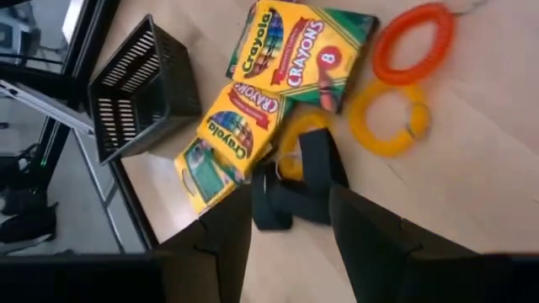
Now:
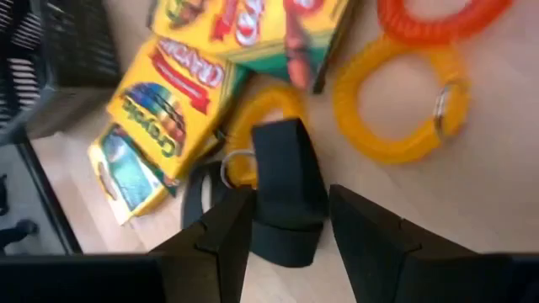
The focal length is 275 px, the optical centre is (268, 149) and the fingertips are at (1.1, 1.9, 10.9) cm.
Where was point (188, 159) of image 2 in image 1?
[254, 159]
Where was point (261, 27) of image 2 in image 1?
[303, 76]
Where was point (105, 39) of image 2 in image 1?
[192, 84]
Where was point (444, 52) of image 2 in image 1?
[410, 88]
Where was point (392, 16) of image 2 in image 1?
[379, 69]
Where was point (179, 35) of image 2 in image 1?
[250, 81]
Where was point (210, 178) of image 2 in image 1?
[266, 175]
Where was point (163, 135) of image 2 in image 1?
[237, 145]
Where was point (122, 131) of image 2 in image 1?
[205, 145]
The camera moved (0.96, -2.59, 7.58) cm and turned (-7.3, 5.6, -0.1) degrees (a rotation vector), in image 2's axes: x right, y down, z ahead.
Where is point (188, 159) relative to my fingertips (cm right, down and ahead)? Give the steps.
Same point in image 1: (254, 159)
Lens distortion: small
With the camera's turn undone = (254, 159) rotated by (7.3, -5.6, 0.1) degrees = (227, 124)
Disparity in x = 227 − 188 = 39 px
Pixels from centre = 227 − 268 = -41 px
Depth = (focal length × move right − pixels from centre × move ahead) ÷ disparity = (275 × 0.96 − (-41) × 7.58) ÷ 39 = (264 − (-310.78)) ÷ 39 = 574.78 ÷ 39 = 14.7 cm
Right of the camera = (x − centre x) × depth ÷ focal length = (188 − 268) × 14.7 ÷ 275 = -4.3 cm
Down from the camera = (y − centre y) × depth ÷ focal length = (159 − 149) × 14.7 ÷ 275 = 0.5 cm
Offset = (right, down, depth) − fingertips = (-4.3, 0.5, 14.7) − (1.1, 1.9, 10.9) = (-5.4, -1.4, 3.8) cm
Between the fingers? no
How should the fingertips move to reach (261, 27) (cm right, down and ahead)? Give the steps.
Same point in image 1: (303, 76)
Lens distortion: small
With the camera's turn undone = (303, 76) rotated by (7.3, -5.6, 0.1) degrees = (277, 38)
Disparity in x = 277 − 261 = 16 px
Pixels from centre = 277 − 268 = 9 px
Depth = (focal length × move right − pixels from centre × move ahead) ÷ disparity = (275 × 0.96 − 9 × 7.58) ÷ 16 = (264 − 68.22) ÷ 16 = 195.78 ÷ 16 = 12.2 cm
Right of the camera = (x − centre x) × depth ÷ focal length = (261 − 268) × 12.2 ÷ 275 = -0.3 cm
Down from the camera = (y − centre y) × depth ÷ focal length = (27 − 149) × 12.2 ÷ 275 = -5.4 cm
Offset = (right, down, depth) − fingertips = (-0.3, -5.4, 12.2) − (1.1, 1.9, 10.9) = (-1.4, -7.3, 1.3) cm
Between the fingers? no
